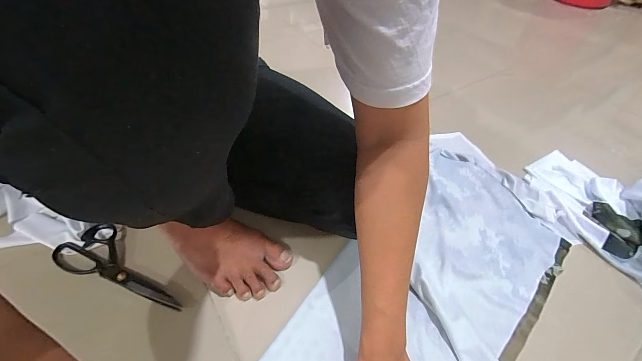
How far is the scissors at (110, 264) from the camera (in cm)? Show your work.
Opposite edges: (51, 258), (181, 304)
Actual size across the view ≈ 20.2 cm
Size in the image = √((181 - 51)² + (304 - 258)²) = 138 px
Focal length ≈ 300 px
Distance = focal length · actual size / size in the image = 300 · 20.2 / 138 = 43.9 cm
